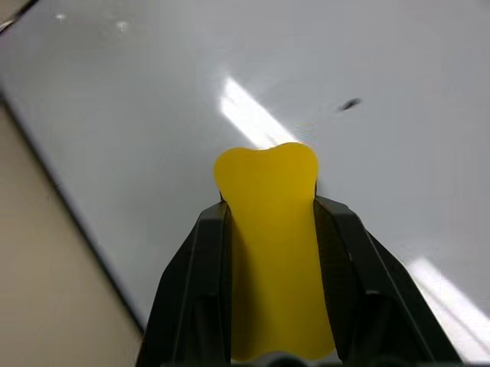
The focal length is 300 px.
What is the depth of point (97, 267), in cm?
13.6
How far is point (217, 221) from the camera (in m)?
0.078
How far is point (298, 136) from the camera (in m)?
0.139
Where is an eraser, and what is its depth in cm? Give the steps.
Pixel: (269, 177)
Edge pixels: (264, 150), (282, 350)
Size in the image = √((282 − 264)² + (350 − 150)²) = 201 px
Real size ≈ 6.1 cm
Depth = focal length × real size ÷ size in the image = 300 × 6.1 ÷ 201 = 9.1 cm
